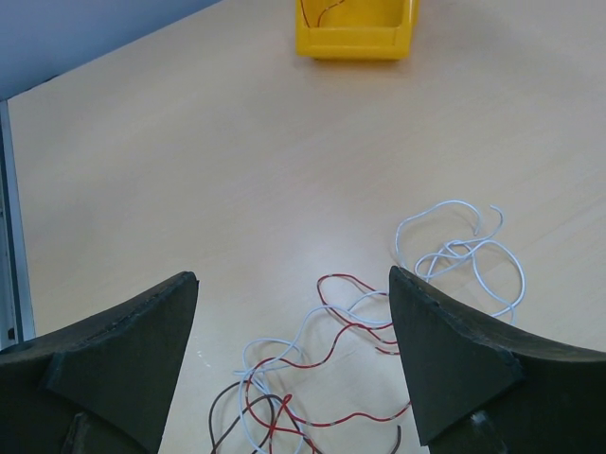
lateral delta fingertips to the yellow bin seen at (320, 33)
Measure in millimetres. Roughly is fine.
right by 23 mm
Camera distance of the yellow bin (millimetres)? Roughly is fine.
387 mm
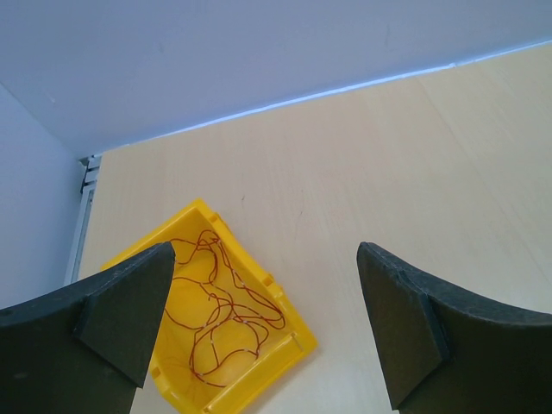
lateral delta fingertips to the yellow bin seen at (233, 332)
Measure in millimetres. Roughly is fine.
left by 40 mm
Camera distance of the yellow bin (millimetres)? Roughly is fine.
341 mm
